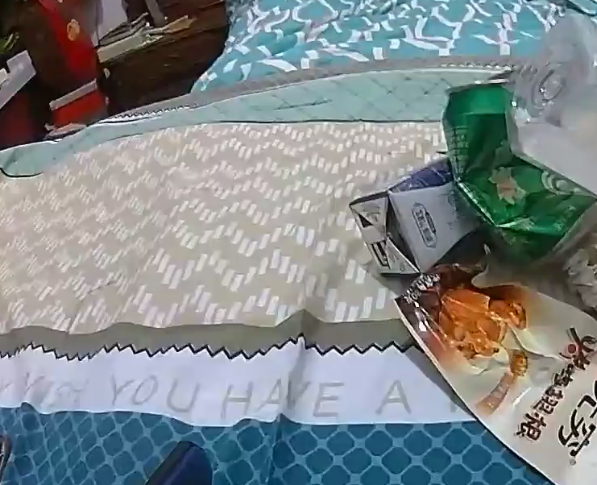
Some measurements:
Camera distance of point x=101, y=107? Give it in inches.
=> 70.2 inches.
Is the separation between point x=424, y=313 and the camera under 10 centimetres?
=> No.
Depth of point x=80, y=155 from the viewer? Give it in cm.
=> 53.4 centimetres.
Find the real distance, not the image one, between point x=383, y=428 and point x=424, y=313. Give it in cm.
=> 5.6 centimetres.
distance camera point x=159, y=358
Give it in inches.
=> 10.2 inches.
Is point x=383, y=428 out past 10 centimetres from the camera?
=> Yes.
